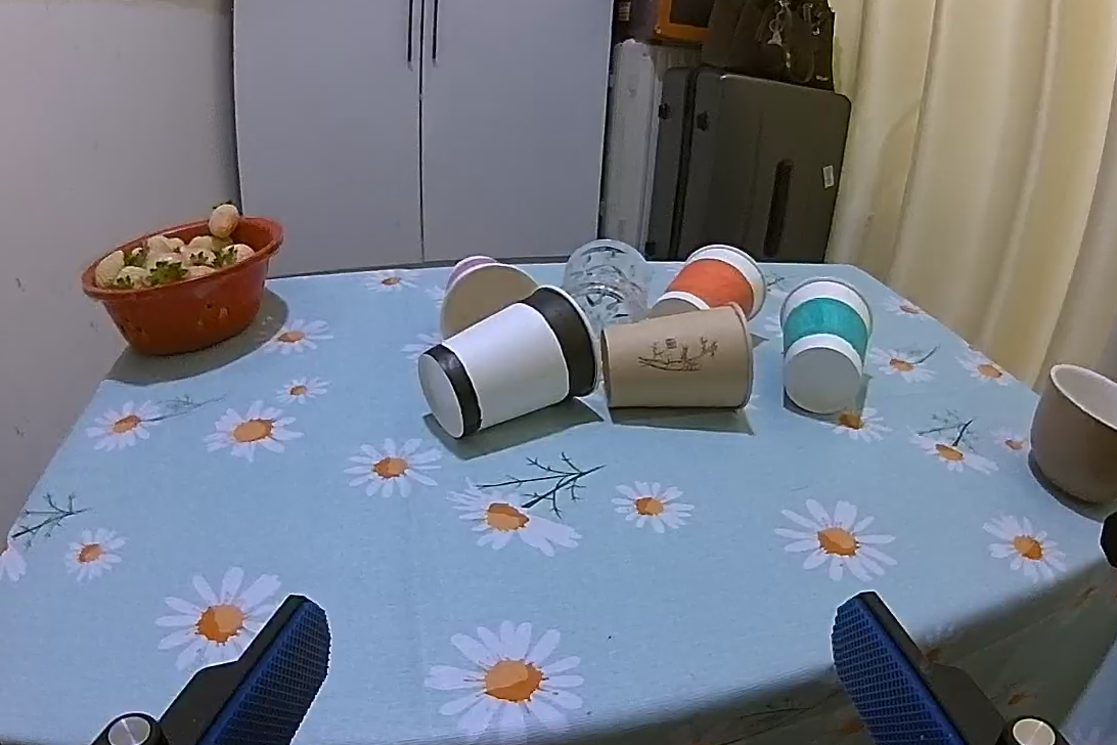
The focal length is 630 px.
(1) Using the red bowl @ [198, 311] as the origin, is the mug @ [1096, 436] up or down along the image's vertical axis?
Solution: down
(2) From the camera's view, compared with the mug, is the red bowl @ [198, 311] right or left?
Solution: left
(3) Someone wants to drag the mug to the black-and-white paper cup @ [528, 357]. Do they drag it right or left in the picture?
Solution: left
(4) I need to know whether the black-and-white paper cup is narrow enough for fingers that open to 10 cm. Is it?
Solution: yes
